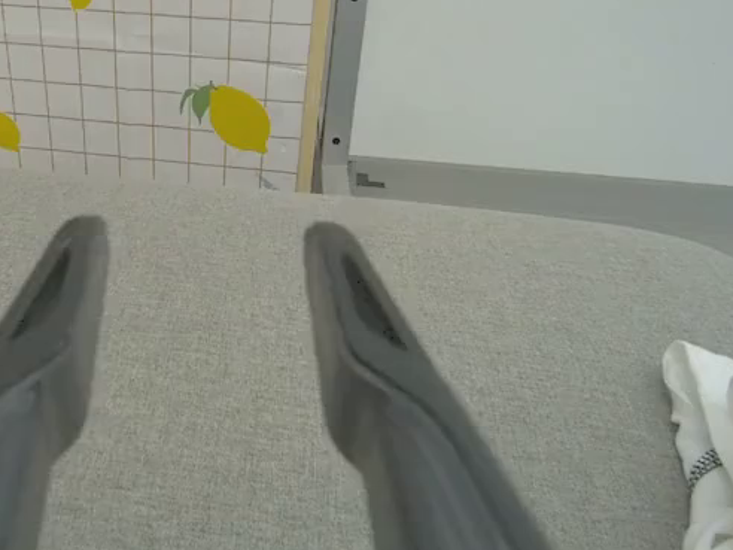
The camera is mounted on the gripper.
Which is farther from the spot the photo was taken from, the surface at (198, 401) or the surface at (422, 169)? the surface at (422, 169)
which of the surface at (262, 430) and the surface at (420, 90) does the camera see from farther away the surface at (420, 90)
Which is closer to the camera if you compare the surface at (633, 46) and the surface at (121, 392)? the surface at (121, 392)
